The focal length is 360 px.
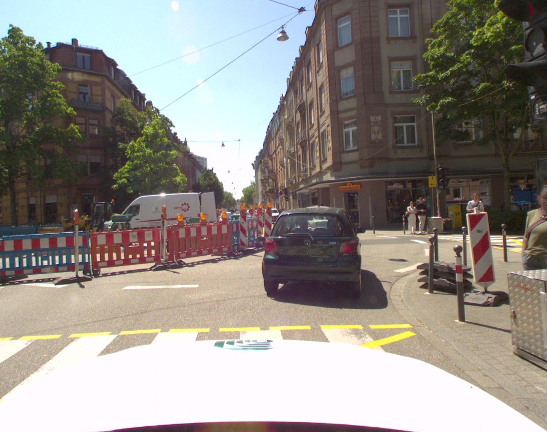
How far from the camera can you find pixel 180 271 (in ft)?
27.9

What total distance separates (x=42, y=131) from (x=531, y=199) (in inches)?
1273

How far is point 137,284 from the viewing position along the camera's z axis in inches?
283

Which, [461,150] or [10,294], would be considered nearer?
[10,294]

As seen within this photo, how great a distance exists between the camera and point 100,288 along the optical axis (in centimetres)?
696

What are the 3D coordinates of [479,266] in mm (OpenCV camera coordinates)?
(3144, 757, 5935)

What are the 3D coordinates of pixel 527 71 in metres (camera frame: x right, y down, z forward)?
(2.19, -1.25, 3.34)

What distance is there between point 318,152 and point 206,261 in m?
21.1

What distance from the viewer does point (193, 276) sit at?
26.0 ft

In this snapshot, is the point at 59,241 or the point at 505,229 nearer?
the point at 59,241

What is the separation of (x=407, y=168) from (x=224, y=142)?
22.1 meters

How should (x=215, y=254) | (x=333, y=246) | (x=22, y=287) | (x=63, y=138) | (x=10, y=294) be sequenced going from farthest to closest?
(x=63, y=138), (x=215, y=254), (x=22, y=287), (x=10, y=294), (x=333, y=246)

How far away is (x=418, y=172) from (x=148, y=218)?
1711 centimetres

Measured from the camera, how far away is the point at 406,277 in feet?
25.3

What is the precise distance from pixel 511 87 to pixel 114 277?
8291 millimetres

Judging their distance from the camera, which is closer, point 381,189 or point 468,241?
point 468,241

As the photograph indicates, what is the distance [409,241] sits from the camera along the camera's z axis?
14180 millimetres

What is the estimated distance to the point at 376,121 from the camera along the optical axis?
2360 centimetres

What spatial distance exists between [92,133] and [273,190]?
110ft

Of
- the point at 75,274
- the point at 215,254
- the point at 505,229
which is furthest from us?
the point at 505,229

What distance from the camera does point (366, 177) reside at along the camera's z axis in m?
22.6

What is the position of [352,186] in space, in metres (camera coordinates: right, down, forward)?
(5.06, -1.94, 24.16)

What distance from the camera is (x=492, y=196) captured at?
24.2m
